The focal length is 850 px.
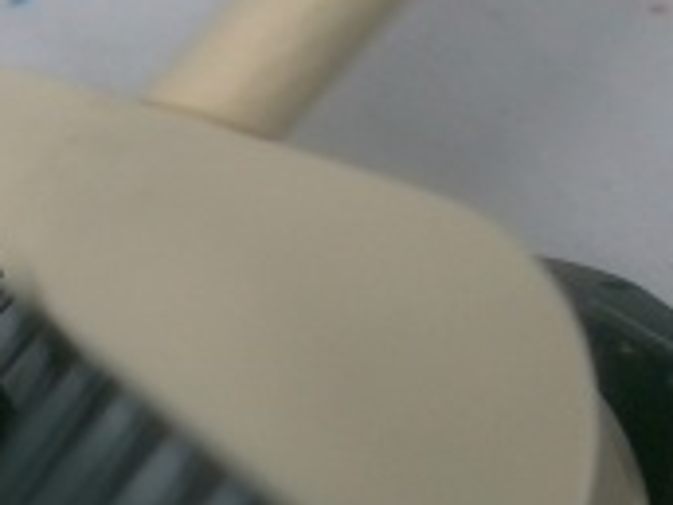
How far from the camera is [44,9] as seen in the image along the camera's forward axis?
197mm

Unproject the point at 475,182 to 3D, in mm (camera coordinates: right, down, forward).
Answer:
(26, -14, 175)

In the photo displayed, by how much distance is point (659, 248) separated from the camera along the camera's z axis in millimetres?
168

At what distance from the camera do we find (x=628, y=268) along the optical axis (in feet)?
0.547

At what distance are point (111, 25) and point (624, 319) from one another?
0.145 m

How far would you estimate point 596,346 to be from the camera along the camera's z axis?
9.3 cm

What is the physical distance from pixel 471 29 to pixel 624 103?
34 millimetres

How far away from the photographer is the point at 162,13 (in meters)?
0.196

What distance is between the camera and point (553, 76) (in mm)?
185

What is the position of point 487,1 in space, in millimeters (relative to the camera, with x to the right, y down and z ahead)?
(31, -54, 194)

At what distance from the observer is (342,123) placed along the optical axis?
0.182m

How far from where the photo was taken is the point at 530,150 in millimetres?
178

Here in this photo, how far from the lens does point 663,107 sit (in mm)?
181

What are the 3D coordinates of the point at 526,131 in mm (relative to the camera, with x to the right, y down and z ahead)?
(37, -24, 180)
